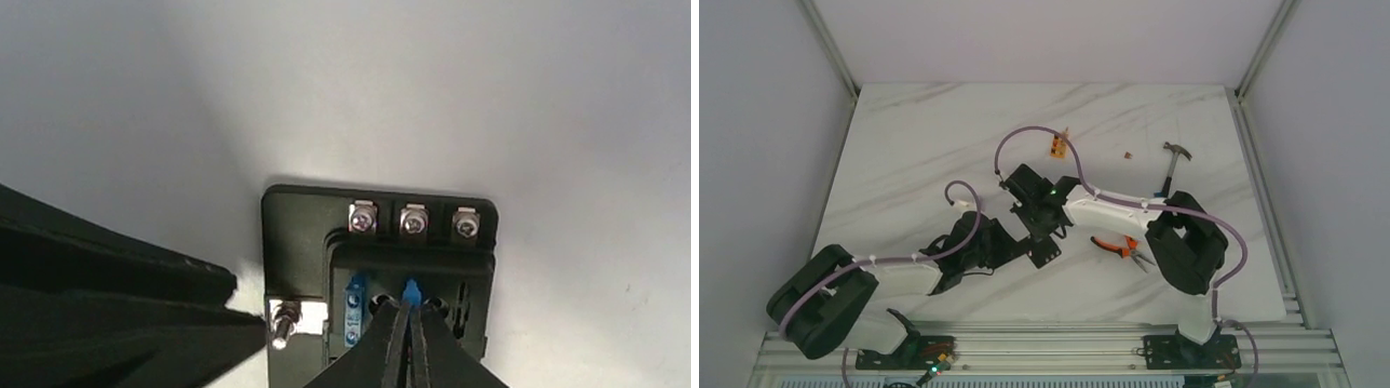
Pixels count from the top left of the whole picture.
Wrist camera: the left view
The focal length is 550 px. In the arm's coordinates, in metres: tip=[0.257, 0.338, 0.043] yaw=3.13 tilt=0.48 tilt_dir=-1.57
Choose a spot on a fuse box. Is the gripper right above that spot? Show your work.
Fuse box: pixel (380, 228)
Where the gripper would land: (400, 294)
Error right in the image ≈ -0.006 m
Error up in the image ≈ 0.016 m
Image right, in the arm's axes = (cos(yaw), sin(yaw)) = (cos(3.13), sin(3.13)) = (-1.000, 0.012)
Image up, in the arm's axes = (-sin(yaw), cos(yaw)) = (-0.012, -1.000)
Move = error right × image right + error up × image up = -0.006 × (-1.000, 0.012) + 0.016 × (-0.012, -1.000) = (0.006, -0.016) m
New position = tip + move = (0.257, 0.338) + (0.006, -0.016) = (0.263, 0.322) m
Distance to move = √(0.006² + (-0.016)²) = 0.017 m
Lined up (within 0.02 m)? 0.017 < 0.02, so yes
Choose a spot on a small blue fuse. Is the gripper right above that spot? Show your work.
Small blue fuse: pixel (413, 289)
Where the gripper would land: (400, 294)
Error right in the image ≈ 0.003 m
Error up in the image ≈ 0.004 m
Image right, in the arm's axes = (cos(yaw), sin(yaw)) = (cos(3.13), sin(3.13)) = (-1.000, 0.012)
Image up, in the arm's axes = (-sin(yaw), cos(yaw)) = (-0.012, -1.000)
Move = error right × image right + error up × image up = 0.003 × (-1.000, 0.012) + 0.004 × (-0.012, -1.000) = (-0.003, -0.004) m
New position = tip + move = (0.257, 0.338) + (-0.003, -0.004) = (0.254, 0.334) m
Distance to move = √((-0.003)² + (-0.004)²) = 0.005 m
Lined up (within 0.02 m)? 0.005 < 0.02, so yes
